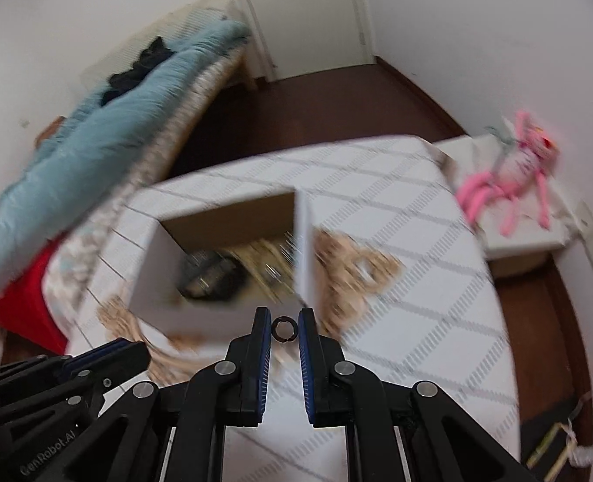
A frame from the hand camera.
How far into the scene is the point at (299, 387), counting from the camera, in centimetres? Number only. 21
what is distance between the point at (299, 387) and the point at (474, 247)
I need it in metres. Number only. 0.23
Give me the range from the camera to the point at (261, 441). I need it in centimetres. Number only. 18
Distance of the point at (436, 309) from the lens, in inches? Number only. 9
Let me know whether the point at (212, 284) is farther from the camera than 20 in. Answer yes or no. No
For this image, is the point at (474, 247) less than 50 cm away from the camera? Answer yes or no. Yes
